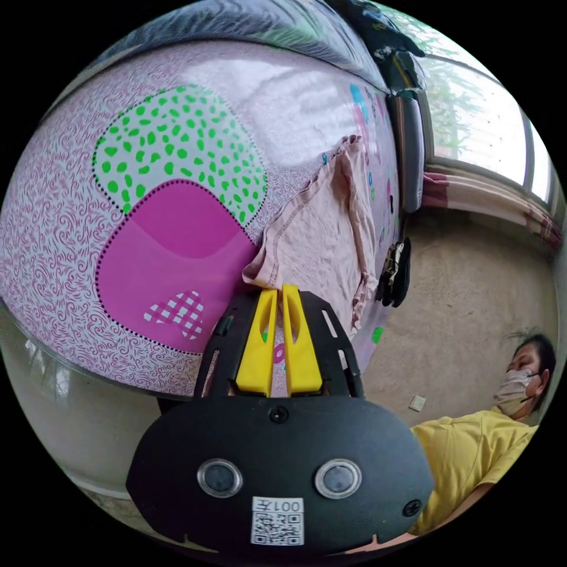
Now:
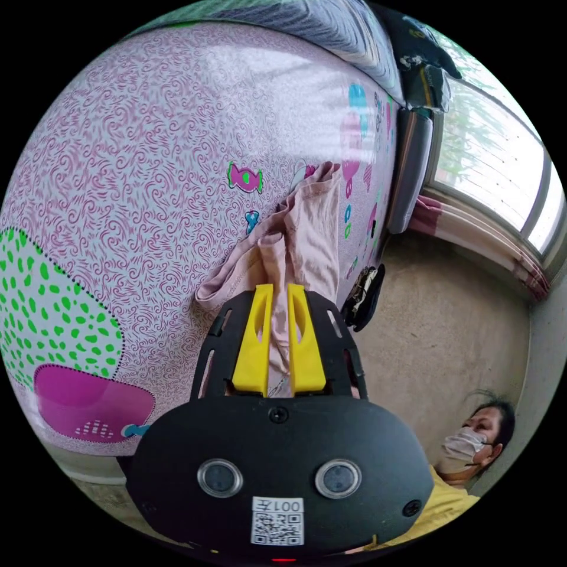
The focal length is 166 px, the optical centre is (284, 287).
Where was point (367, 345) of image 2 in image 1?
[406, 322]
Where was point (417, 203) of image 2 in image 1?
[425, 180]
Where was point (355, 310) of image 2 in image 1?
[392, 283]
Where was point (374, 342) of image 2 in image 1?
[413, 319]
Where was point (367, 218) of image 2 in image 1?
[385, 191]
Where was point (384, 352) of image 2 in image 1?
[425, 327]
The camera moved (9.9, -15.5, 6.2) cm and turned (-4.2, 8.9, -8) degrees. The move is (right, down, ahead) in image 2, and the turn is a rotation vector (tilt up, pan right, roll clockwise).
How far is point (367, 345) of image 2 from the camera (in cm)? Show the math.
Same point in image 1: (406, 322)
Lens distortion: too large to triangulate
Depth by eye ≈ 125.8 cm
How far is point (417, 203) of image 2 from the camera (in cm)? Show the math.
Same point in image 1: (425, 180)
Lens distortion: too large to triangulate
Depth by eye ≈ 113.5 cm
